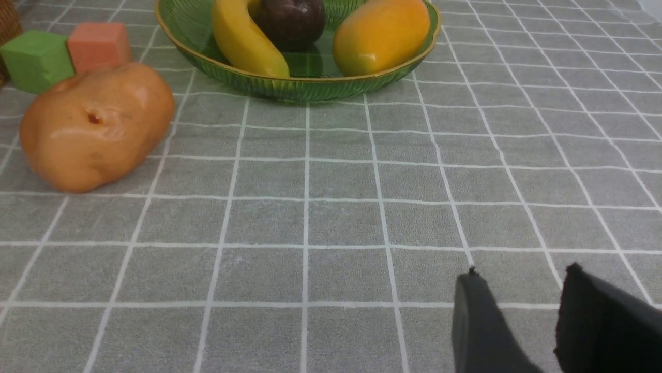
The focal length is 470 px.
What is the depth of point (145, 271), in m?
0.255
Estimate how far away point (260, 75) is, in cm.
35.0
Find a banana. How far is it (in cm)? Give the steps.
Pixel: (251, 53)
Edges: (221, 51), (263, 33)
Apparent size = √((263 − 221)² + (51 − 33)²) = 46 px
True size ≈ 3.9 cm
Depth = focal length × true size ÷ apparent size = 470 × 3.9 ÷ 46 = 39.8 cm
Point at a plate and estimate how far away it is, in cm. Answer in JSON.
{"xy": [316, 83], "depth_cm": 35.4}
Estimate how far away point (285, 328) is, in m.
0.237
